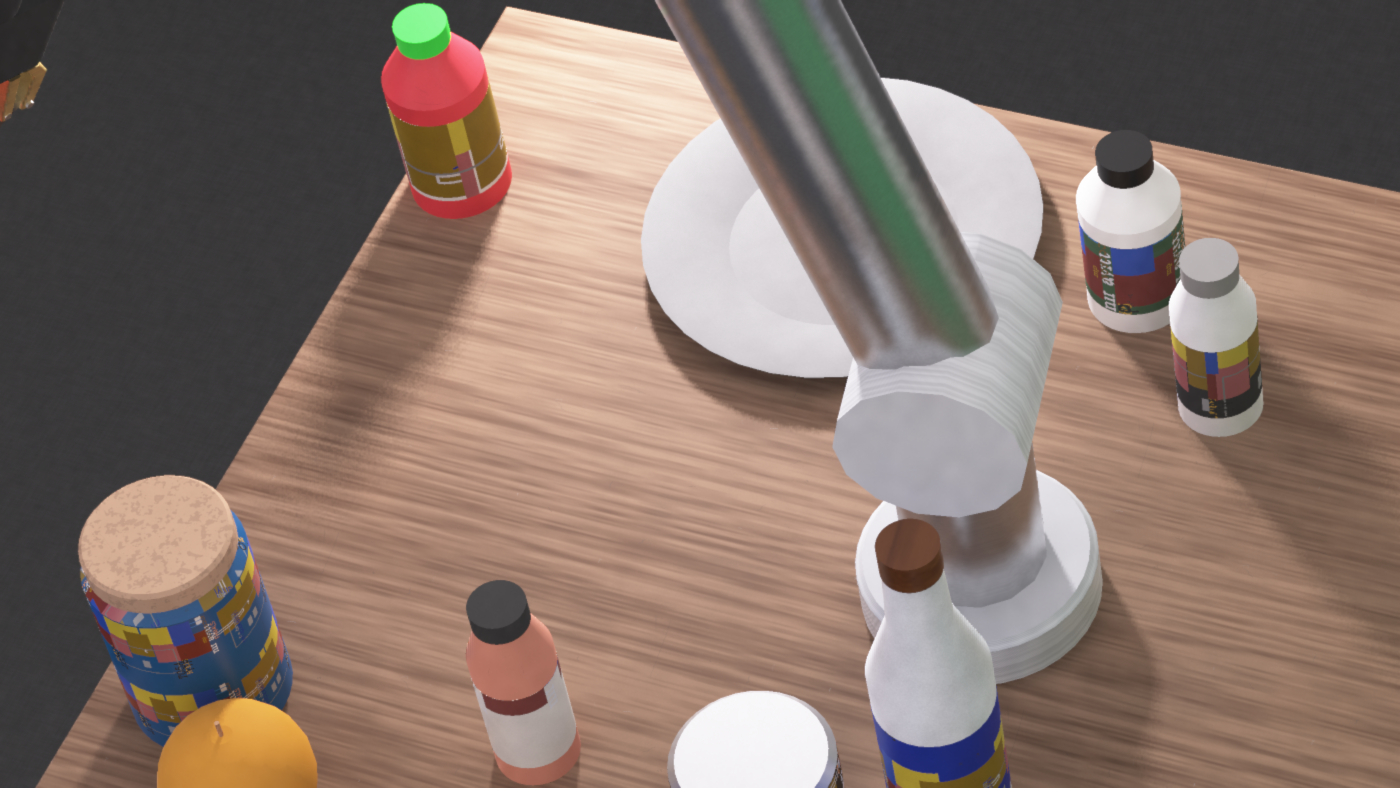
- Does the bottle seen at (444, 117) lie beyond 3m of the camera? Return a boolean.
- False
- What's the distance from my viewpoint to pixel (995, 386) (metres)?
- 2.12m.
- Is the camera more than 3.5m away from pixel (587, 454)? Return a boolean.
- False
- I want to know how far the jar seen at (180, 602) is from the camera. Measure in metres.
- 2.22m.
